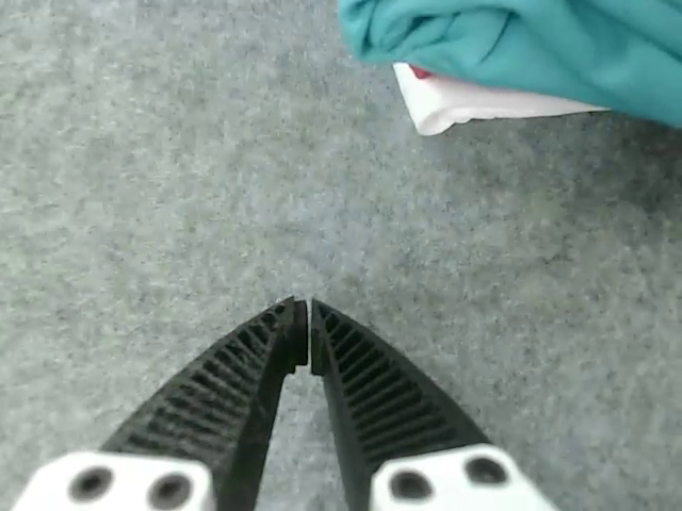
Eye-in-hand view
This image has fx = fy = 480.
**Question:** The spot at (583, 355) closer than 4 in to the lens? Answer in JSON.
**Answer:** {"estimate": false}

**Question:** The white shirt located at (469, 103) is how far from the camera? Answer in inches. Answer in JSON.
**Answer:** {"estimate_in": 4.6}

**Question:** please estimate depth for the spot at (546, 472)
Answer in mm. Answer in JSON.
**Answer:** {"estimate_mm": 129}

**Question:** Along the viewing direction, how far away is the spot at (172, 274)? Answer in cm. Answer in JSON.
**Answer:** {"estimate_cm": 13.7}

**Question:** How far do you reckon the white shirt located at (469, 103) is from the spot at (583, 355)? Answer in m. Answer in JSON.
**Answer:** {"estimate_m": 0.073}

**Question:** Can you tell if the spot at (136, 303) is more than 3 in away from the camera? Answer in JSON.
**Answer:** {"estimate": true}

